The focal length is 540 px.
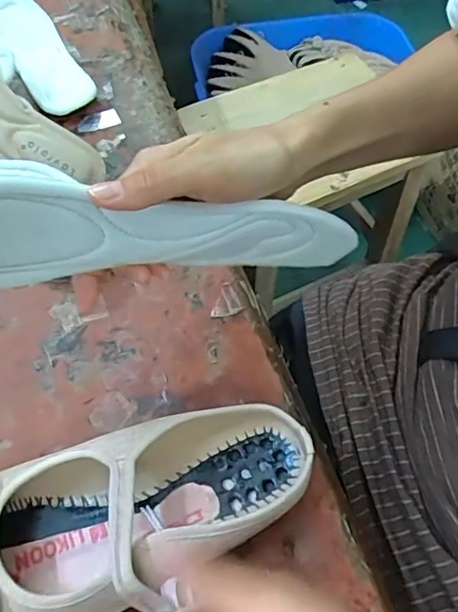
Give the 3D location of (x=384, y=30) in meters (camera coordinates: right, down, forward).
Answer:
(0.469, -0.831, 1.568)

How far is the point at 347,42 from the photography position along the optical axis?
4.879 feet

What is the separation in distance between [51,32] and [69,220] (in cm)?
37.7

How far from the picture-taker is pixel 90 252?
0.280 metres

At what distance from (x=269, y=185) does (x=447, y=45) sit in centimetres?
16.8

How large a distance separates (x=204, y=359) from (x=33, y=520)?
5.57 inches

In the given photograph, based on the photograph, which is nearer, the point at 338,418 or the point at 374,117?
the point at 374,117

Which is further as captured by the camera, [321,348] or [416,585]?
[321,348]

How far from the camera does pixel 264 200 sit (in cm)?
29.0

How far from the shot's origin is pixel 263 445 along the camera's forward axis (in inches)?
13.37

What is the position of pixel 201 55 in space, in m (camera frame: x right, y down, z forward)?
(-0.070, -0.635, 1.325)

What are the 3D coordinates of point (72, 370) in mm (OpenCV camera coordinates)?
(-107, 44, 375)

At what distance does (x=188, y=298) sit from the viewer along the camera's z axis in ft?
1.321

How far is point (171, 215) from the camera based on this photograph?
283 mm

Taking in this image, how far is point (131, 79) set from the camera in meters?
0.516

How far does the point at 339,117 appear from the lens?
297 millimetres

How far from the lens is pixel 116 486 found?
0.960ft

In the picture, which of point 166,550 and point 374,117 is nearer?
point 166,550

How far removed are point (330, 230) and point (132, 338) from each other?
159 mm

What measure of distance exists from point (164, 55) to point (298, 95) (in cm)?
82.9

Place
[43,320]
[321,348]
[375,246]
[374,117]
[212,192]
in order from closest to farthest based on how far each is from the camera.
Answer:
[212,192] < [374,117] < [43,320] < [321,348] < [375,246]

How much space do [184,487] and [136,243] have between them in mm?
149

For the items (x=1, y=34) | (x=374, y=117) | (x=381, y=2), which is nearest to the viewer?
(x=374, y=117)
